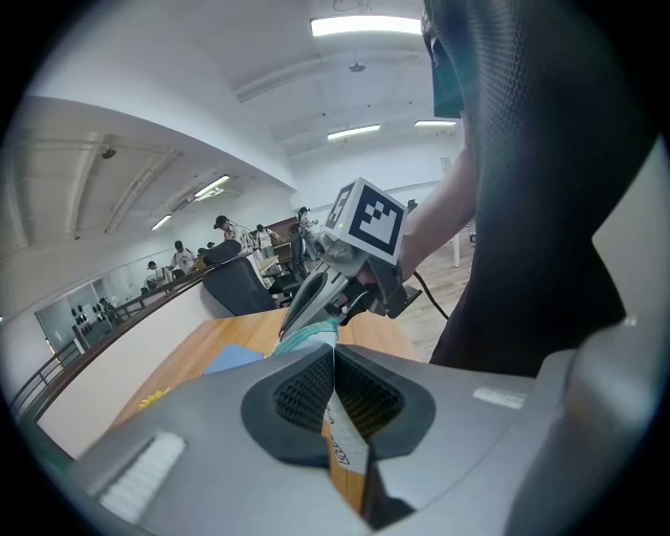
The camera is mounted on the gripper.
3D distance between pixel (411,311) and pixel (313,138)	432 centimeters.
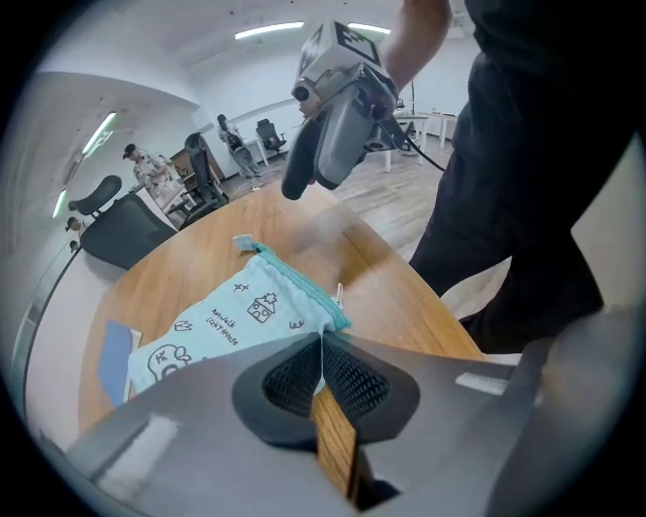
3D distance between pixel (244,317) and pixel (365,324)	11 centimeters.
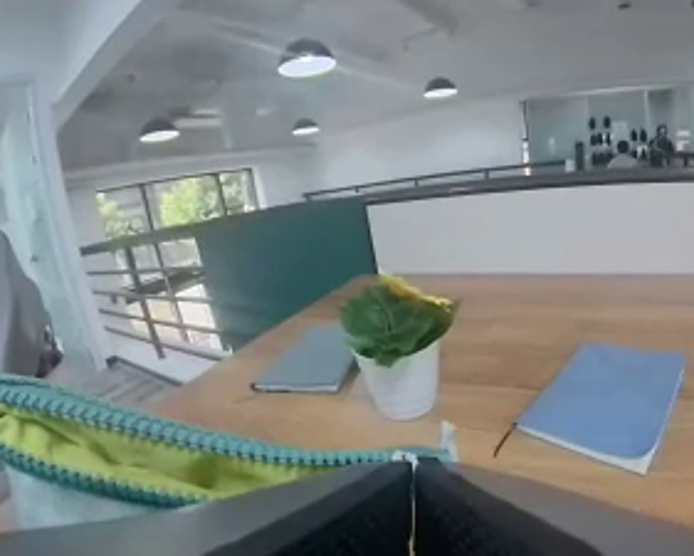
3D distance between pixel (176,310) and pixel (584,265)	254 centimeters.
